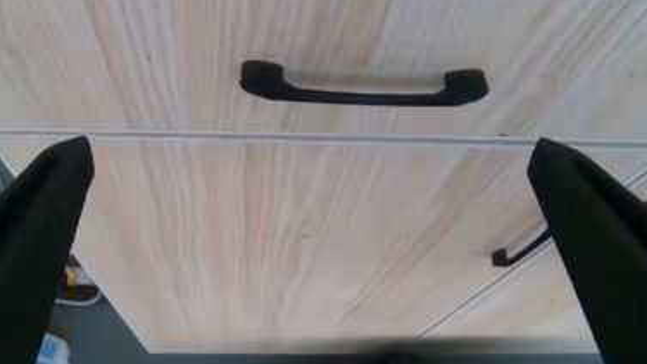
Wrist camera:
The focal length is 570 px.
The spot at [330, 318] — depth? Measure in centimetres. Approx. 75.3 cm
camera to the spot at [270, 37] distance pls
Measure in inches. Approx. 10.4 in
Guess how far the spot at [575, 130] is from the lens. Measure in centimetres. Approx. 35.8 cm
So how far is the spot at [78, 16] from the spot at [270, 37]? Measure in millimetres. Approx. 85 mm
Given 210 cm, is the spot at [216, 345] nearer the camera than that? Yes
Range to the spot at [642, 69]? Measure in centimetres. Approx. 30.6 cm
